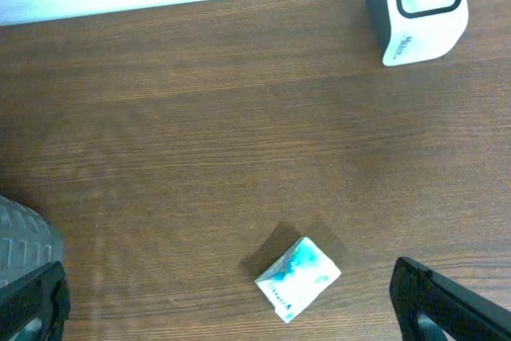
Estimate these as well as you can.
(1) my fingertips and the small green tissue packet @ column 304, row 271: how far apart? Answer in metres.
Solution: 0.263
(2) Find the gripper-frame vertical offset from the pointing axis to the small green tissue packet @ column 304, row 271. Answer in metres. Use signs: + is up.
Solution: -0.176
